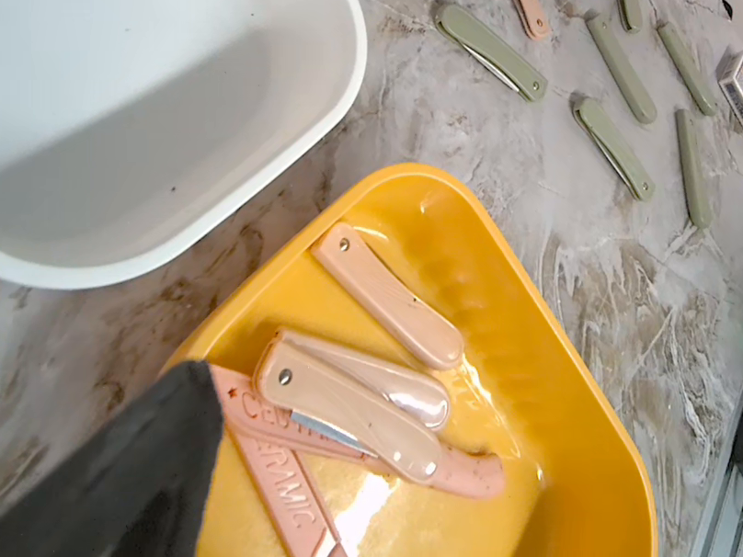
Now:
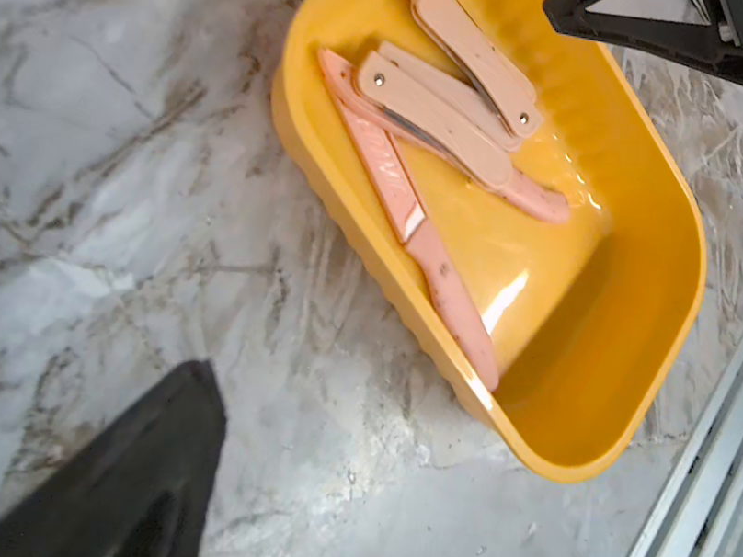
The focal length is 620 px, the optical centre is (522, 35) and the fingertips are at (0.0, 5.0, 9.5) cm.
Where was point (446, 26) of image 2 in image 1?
[361, 276]
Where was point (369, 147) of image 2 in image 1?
[267, 470]
